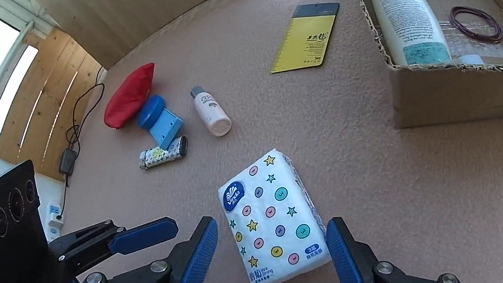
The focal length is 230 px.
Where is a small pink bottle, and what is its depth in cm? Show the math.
Position in the image: (211, 112)
Endpoints: (199, 117), (219, 104)
Apparent size = √((219 - 199)² + (117 - 104)²) = 24 px
True size ≈ 2.2 cm
Depth = focal length · true size / apparent size = 230 · 2.2 / 24 = 21.1 cm
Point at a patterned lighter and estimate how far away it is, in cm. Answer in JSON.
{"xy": [164, 158], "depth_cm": 23.1}
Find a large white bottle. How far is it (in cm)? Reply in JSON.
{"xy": [407, 16], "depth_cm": 11.8}
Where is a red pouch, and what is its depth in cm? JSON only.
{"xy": [130, 96], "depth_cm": 27.5}
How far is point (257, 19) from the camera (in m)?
0.248
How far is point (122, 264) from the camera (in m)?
0.238
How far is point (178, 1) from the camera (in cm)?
35.6
